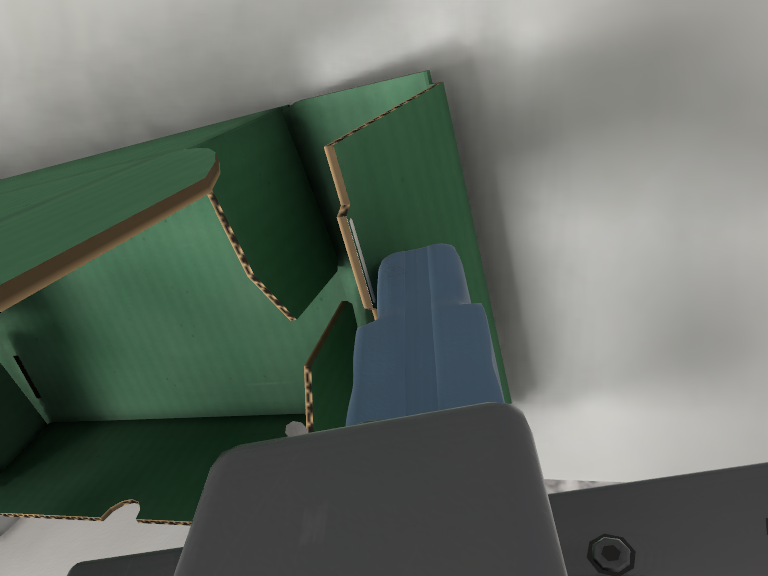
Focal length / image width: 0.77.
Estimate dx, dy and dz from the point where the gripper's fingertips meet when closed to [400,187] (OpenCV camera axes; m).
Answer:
(-0.007, -0.029, 0.007)

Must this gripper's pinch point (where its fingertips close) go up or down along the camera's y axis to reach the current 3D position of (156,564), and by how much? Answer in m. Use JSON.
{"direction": "down", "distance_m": 0.034}

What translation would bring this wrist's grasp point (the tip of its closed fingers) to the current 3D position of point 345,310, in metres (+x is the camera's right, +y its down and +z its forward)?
(-0.028, 0.008, 0.091)

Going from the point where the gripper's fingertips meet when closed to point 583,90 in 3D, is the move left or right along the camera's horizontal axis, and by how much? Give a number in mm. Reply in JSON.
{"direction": "right", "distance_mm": 57}

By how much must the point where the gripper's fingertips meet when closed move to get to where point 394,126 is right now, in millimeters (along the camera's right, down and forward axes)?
(-9, -45, 5)

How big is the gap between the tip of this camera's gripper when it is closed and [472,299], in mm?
49

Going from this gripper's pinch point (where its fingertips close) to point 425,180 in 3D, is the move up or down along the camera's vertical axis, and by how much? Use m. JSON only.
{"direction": "up", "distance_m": 0.033}

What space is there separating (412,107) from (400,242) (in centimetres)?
4.0

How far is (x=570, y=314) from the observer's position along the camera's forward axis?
0.24 meters

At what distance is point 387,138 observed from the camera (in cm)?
15.9

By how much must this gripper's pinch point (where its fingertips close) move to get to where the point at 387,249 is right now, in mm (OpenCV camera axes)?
(-11, -11, 1)

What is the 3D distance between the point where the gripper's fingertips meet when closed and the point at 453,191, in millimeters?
49

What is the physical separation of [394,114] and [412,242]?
0.04 metres

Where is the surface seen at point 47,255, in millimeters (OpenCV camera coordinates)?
(-45, -4, 79)

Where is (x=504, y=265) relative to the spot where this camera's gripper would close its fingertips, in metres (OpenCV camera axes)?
(0.037, -0.010, 0.084)

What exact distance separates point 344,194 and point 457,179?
0.06m

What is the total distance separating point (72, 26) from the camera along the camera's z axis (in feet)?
0.83

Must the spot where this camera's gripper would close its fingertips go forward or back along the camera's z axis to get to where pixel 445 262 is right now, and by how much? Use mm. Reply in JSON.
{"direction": "back", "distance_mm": 18}

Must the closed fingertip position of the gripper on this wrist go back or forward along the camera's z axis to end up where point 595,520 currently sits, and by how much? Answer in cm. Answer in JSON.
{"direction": "back", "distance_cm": 9.2}

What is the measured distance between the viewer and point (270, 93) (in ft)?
0.79
